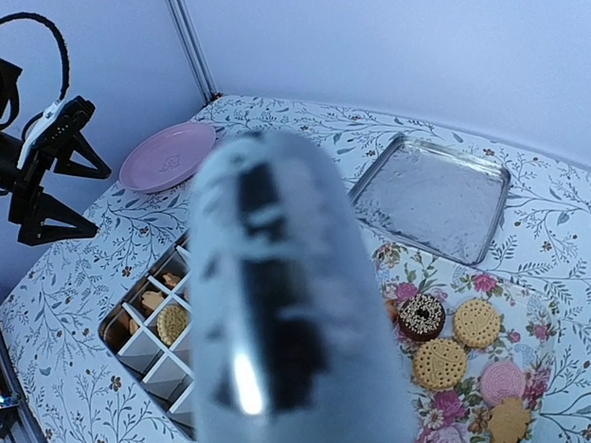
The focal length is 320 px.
In camera coordinates, pixel [131, 87] has a depth of 24 inches.
From the lens, pixel [88, 309] is about 15 inches away.
Pixel [80, 52] and pixel [438, 333] sit about 29 inches from each other.
Pixel [438, 333] sits 10 inches from the camera.
Comparing pixel [420, 356] and pixel [500, 191], the smaller distance from the camera belongs to pixel [420, 356].
Comparing pixel [446, 395] with pixel [80, 52], the nearer to the camera is pixel [446, 395].
The segment joining pixel [131, 87] and pixel [420, 356] has a length of 28 inches.
